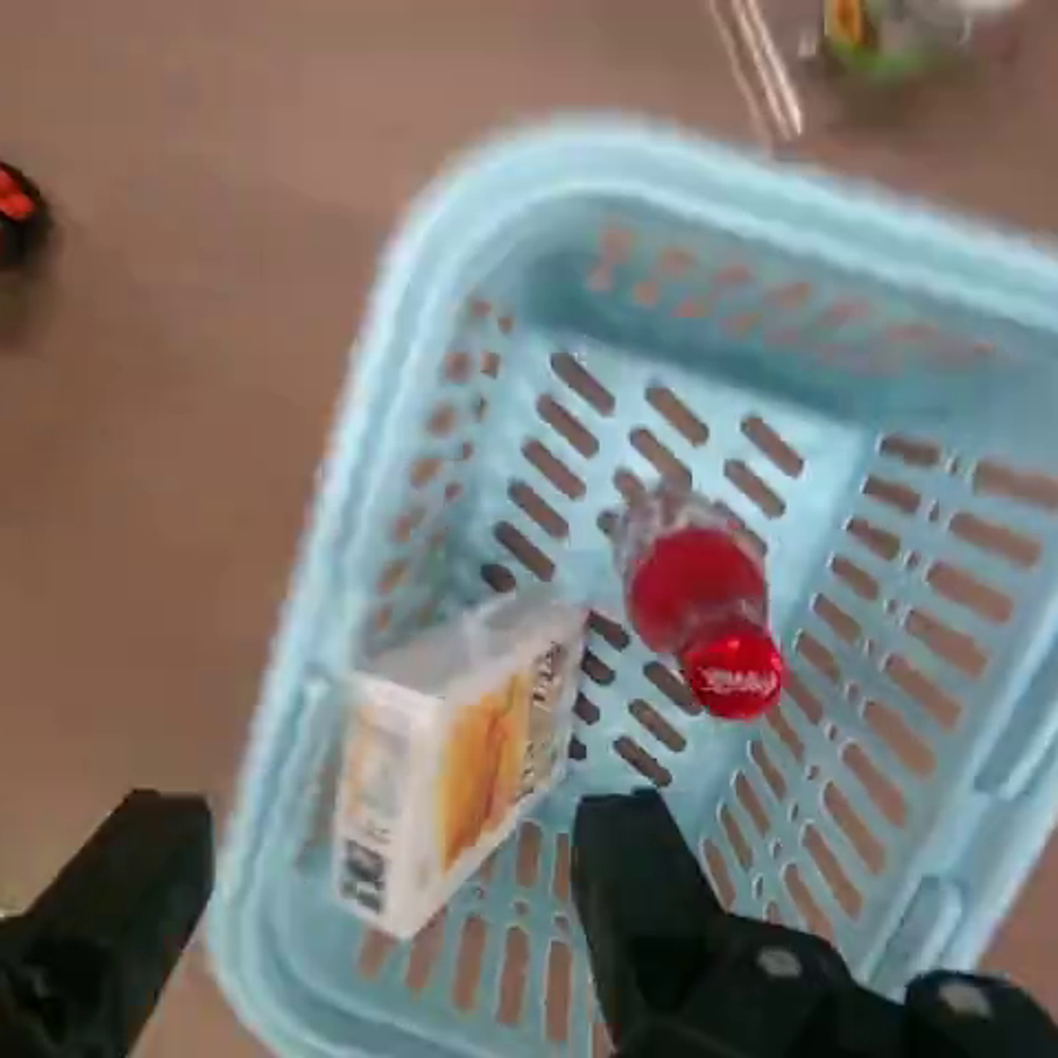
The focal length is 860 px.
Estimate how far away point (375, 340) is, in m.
0.238
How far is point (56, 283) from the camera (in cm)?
42.9
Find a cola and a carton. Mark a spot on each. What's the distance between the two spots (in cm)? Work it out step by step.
Cola: at (706, 618), depth ~ 25.4 cm
Carton: at (450, 776), depth ~ 30.6 cm
Difference across the image ~ 9.8 cm
Depth difference = 30.6 - 25.4 = 5.2 cm
Distance = sqrt(difference across the image**2 + depth difference**2) = sqrt(9.8**2 + 5.2**2) = 11.1 cm
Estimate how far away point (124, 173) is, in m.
0.413
